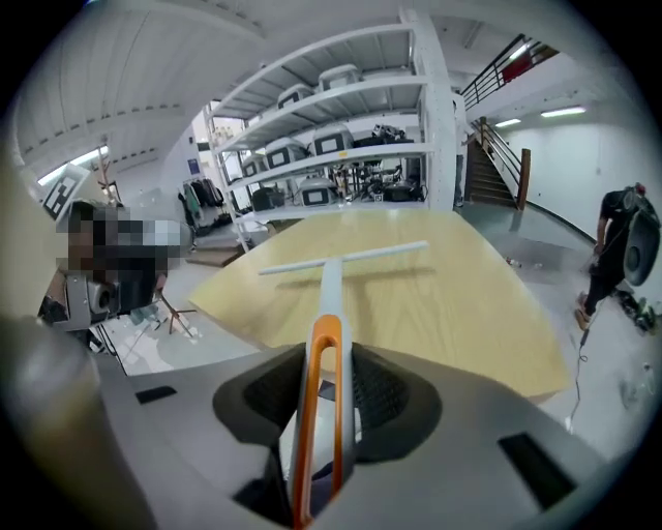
> Not the pixel distance, the real one: how far is the spot at pixel [374, 299] from the spot at pixel [260, 194]?
1.87 m
> Give me the range from the camera to the spot at pixel [262, 199].
1.63 m
> Looking at this photo, what's the depth of the spot at pixel [260, 194]?
1.60 m
> What is the depth value of the spot at pixel [204, 188]?
3.10 m
> More than 0.1 m between the camera and the spot at pixel [374, 299]?
yes
> Quick check: how far is the spot at pixel [262, 199] from the spot at pixel [434, 223]?
1.78 m
> How far is it from the spot at pixel [209, 262] over to the spot at pixel [268, 312]?
2.85 m
> distance from camera to the spot at pixel [434, 223]?
0.39 m
